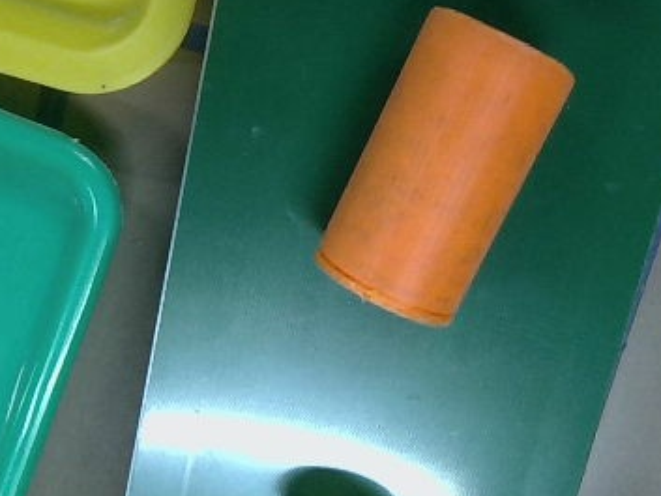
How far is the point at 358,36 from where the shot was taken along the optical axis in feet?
0.87

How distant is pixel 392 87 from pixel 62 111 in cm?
13.8

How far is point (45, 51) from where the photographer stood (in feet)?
0.99

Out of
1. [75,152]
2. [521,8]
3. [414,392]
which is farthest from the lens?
[75,152]

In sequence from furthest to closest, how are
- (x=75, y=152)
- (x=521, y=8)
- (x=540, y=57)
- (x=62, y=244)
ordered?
(x=62, y=244) → (x=75, y=152) → (x=521, y=8) → (x=540, y=57)

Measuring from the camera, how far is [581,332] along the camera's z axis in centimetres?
28.0

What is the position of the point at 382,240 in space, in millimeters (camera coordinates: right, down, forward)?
(15, -2, 241)

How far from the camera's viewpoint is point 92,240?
1.049 ft

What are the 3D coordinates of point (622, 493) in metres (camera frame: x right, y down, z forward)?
(0.127, 0.106, 0.367)

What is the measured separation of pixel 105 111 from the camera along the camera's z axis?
337mm

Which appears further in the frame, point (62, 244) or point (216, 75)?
point (62, 244)

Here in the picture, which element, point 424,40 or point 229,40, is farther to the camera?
point 229,40

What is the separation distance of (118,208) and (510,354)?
0.15 metres

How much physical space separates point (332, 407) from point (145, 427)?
0.06m

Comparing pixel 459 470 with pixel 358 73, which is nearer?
pixel 358 73

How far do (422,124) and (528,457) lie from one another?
12.4 centimetres

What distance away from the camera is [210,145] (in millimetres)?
272

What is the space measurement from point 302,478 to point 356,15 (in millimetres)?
151

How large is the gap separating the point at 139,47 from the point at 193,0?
2.4cm

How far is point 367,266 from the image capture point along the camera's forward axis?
243 millimetres

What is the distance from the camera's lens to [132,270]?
0.35m

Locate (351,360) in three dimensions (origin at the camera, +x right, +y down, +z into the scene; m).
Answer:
(0.007, 0.037, 0.284)

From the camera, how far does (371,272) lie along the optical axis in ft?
0.80
